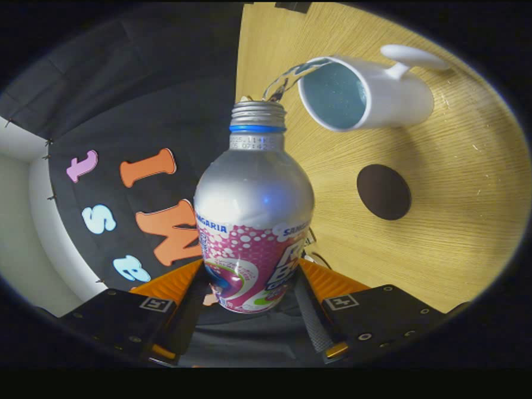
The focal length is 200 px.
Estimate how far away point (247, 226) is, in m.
0.085
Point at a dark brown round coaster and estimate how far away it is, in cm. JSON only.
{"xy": [383, 187], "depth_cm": 17.1}
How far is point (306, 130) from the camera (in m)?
0.273
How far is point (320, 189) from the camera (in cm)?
30.9
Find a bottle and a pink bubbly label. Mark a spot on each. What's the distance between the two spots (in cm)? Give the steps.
Bottle: at (252, 199), depth ≈ 8.3 cm
Pink bubbly label: at (250, 254), depth ≈ 9.2 cm
Difference across the image ≈ 3.2 cm
Depth difference = 9.2 - 8.3 = 0.9 cm
Straight-line distance = √(difference across the image² + depth difference²) = √(3.2² + 0.9²) = 3.3 cm
